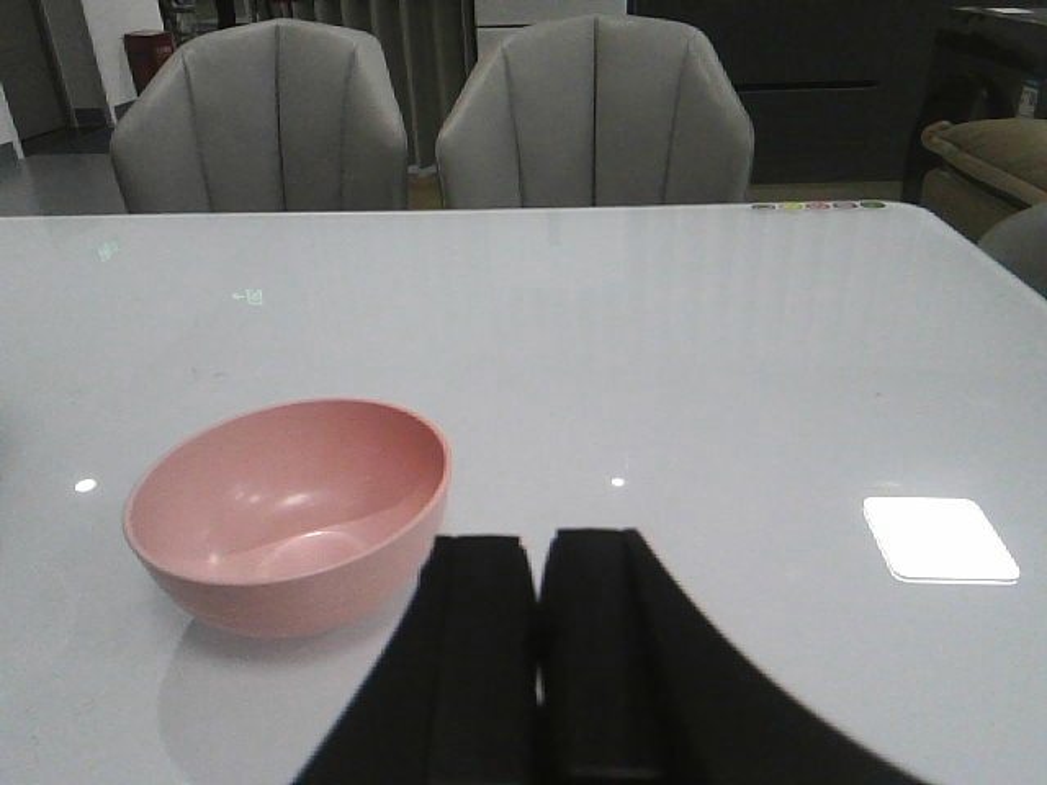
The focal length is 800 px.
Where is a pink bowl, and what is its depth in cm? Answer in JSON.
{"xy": [282, 522], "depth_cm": 39.6}
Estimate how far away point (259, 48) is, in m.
1.345
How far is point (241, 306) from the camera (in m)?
0.677
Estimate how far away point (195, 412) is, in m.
0.523
